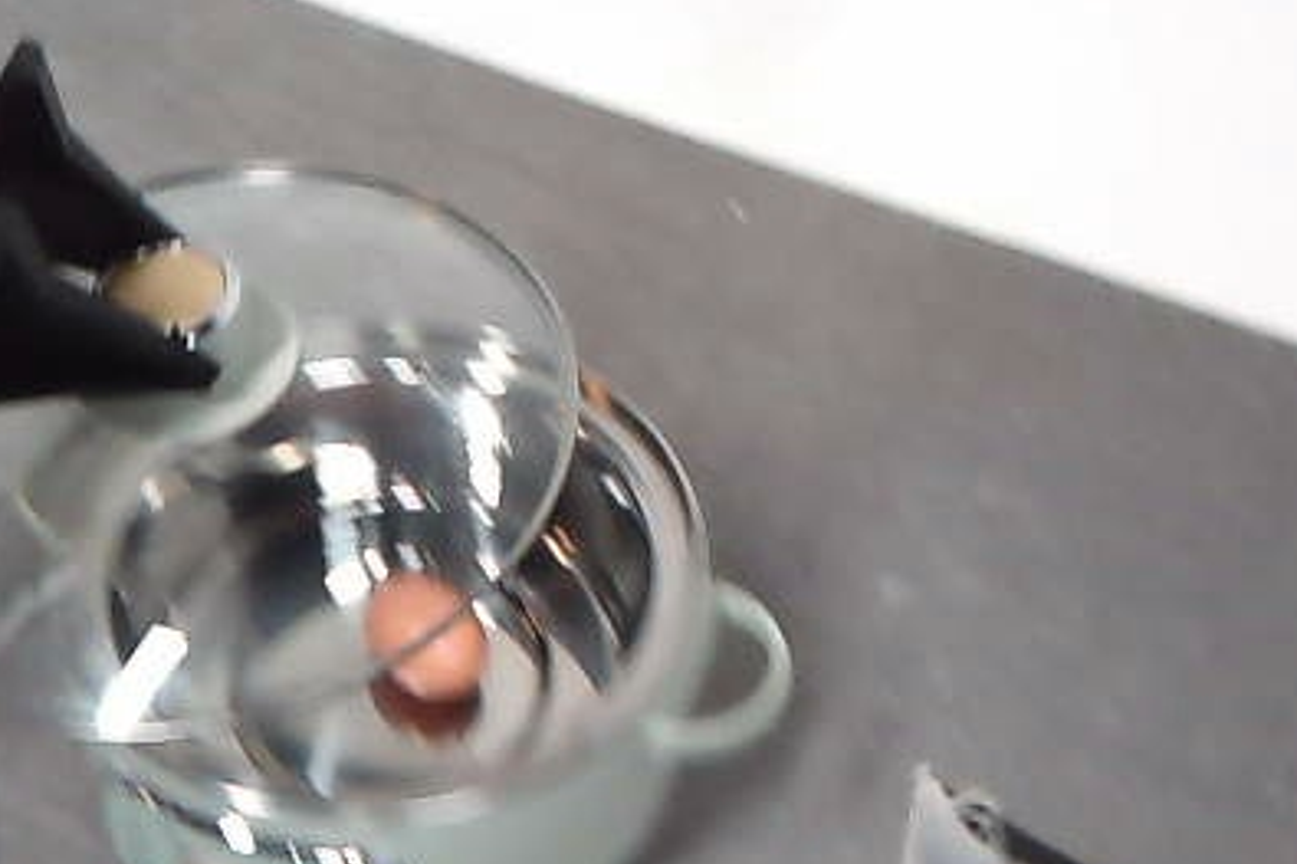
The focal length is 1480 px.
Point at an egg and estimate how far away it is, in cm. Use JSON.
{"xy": [421, 619], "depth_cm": 57.7}
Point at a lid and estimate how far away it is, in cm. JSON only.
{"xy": [165, 563], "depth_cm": 58.9}
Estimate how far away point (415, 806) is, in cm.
47.3
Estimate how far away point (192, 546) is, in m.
0.60
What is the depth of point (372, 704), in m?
0.62
